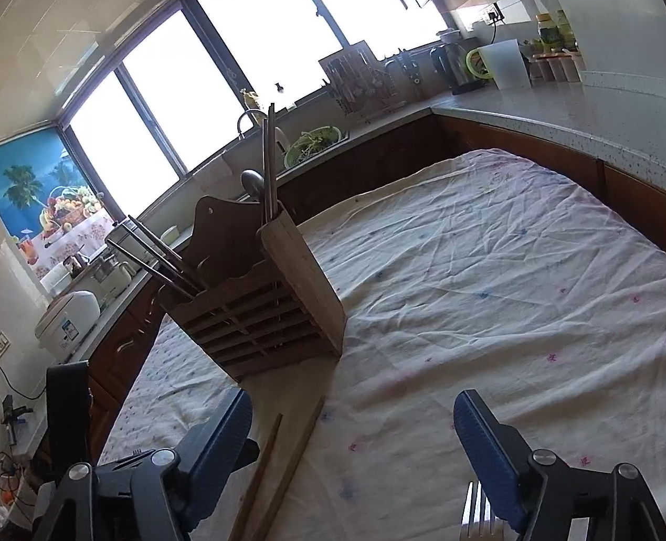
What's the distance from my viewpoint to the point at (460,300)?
Depth: 273mm.
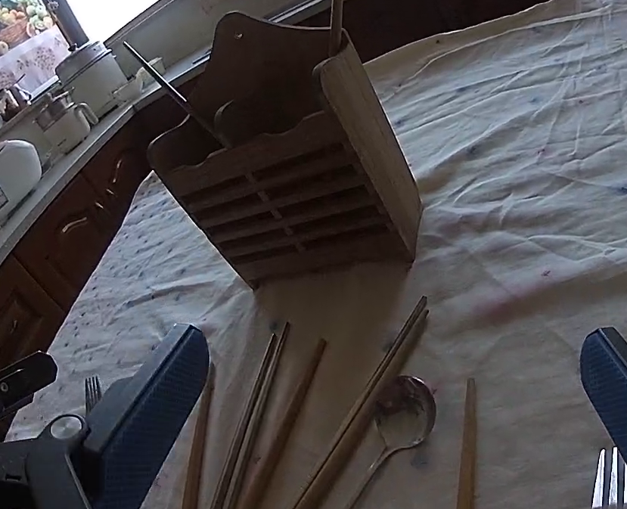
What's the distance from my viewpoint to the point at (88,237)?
Depth: 1255mm.
